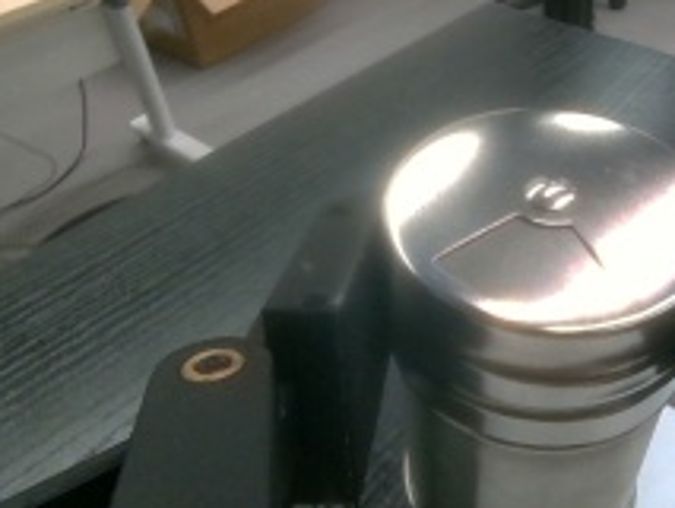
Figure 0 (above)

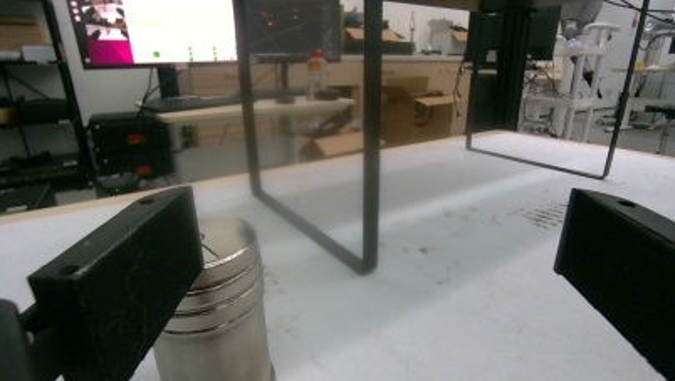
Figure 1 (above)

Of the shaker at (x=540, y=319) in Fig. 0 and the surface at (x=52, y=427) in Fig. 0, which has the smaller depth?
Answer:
shaker at (x=540, y=319) in Fig. 0
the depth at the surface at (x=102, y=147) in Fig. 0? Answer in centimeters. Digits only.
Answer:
203.3
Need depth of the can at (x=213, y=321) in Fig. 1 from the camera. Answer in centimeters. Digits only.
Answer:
11.2
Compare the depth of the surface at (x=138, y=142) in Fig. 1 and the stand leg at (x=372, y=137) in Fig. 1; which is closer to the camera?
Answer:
stand leg at (x=372, y=137) in Fig. 1
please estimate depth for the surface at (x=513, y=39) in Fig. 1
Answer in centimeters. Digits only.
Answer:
150.6
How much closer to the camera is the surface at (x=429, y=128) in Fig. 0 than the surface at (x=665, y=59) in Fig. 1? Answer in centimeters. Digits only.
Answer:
286.9
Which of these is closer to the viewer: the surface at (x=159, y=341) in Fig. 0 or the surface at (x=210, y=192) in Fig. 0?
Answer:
surface at (x=159, y=341) in Fig. 0
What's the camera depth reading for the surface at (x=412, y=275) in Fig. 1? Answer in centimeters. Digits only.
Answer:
24.3
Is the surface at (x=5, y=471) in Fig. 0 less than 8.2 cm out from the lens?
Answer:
no
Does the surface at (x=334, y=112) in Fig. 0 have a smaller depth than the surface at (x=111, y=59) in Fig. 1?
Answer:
yes
